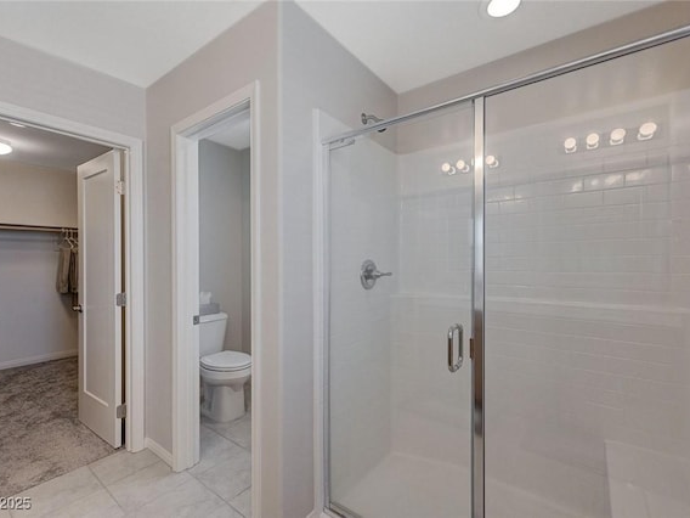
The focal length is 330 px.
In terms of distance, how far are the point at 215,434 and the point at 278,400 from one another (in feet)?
4.35

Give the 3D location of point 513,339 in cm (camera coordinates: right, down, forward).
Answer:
(95, 45, 183)

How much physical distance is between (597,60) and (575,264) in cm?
102

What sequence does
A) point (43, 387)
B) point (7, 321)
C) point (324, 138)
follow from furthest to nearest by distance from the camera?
point (7, 321) → point (43, 387) → point (324, 138)

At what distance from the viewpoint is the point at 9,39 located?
1.73m

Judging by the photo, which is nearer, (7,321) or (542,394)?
(542,394)

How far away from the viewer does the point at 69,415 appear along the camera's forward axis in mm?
2651

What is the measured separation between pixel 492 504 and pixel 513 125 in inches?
79.0

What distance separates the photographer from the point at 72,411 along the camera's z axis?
272 centimetres

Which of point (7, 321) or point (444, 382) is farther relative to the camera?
point (7, 321)

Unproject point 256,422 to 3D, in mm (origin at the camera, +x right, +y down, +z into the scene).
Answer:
(-398, 741, 1497)

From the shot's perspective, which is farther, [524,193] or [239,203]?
[239,203]

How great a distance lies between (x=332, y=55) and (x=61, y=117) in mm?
1570

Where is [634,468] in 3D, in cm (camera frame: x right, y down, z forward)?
(137, 99, 152)

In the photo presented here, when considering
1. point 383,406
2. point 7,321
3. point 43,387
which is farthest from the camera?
point 7,321

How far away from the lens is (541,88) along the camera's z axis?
5.88ft

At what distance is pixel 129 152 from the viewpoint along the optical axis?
216cm

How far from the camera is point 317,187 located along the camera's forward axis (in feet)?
5.35

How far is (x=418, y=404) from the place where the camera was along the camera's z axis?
80.0 inches

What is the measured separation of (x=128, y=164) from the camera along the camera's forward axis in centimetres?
215

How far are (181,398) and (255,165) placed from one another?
1421 millimetres

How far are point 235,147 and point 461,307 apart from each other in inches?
114

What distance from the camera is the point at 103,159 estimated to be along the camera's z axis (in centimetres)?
227
